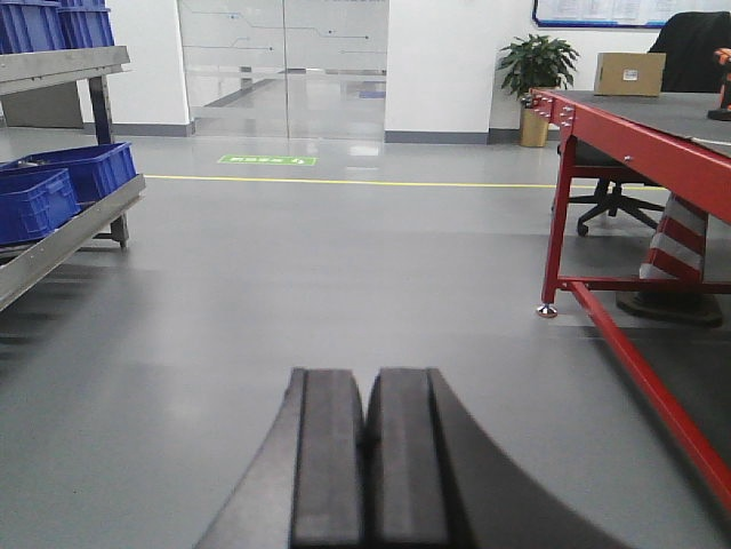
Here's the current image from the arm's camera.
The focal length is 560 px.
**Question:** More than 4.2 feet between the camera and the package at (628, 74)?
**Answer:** yep

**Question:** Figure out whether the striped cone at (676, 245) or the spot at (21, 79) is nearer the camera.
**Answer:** the spot at (21, 79)

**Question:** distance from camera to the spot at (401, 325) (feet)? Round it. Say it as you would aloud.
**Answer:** seven feet

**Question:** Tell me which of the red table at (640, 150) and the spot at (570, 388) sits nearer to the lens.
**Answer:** the red table at (640, 150)

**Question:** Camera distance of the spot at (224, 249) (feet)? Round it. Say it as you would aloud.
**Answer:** nine feet

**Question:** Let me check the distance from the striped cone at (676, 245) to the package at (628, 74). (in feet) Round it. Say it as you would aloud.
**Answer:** two feet

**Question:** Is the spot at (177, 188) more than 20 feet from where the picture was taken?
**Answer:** nope

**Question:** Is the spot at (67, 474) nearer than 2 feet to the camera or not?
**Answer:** nope

